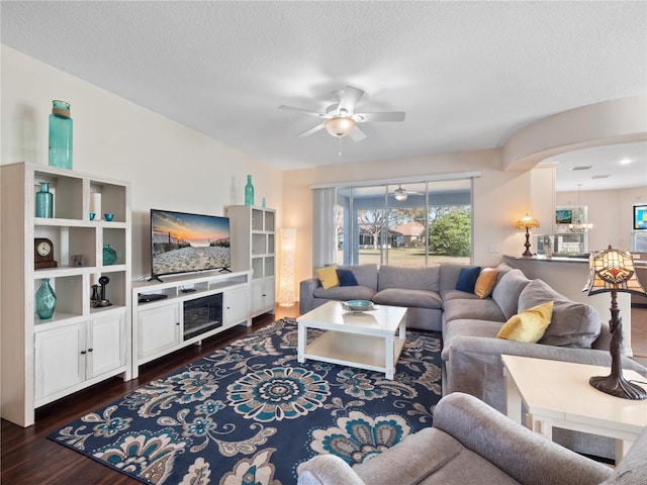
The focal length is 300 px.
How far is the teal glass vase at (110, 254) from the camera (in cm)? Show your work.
Edges: (108, 244), (108, 265)
Physical span ≈ 18.7 cm
Apparent span = 265 - 244 = 21 px
Depth = focal length × physical span / apparent span = 300 × 18.7 / 21 = 267.1 cm
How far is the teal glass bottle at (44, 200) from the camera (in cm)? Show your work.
Edges: (44, 182), (44, 218)
Physical span ≈ 25.6 cm
Apparent span = 218 - 182 = 36 px
Depth = focal length × physical span / apparent span = 300 × 25.6 / 36 = 213.3 cm
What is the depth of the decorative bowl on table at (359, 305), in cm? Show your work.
Edges: (343, 305), (374, 305)
Physical span ≈ 33.4 cm
Apparent span = 374 - 343 = 31 px
Depth = focal length × physical span / apparent span = 300 × 33.4 / 31 = 323.2 cm
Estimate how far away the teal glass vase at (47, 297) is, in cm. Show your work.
Edges: (45, 278), (45, 320)
Physical span ≈ 29.9 cm
Apparent span = 320 - 278 = 42 px
Depth = focal length × physical span / apparent span = 300 × 29.9 / 42 = 213.6 cm
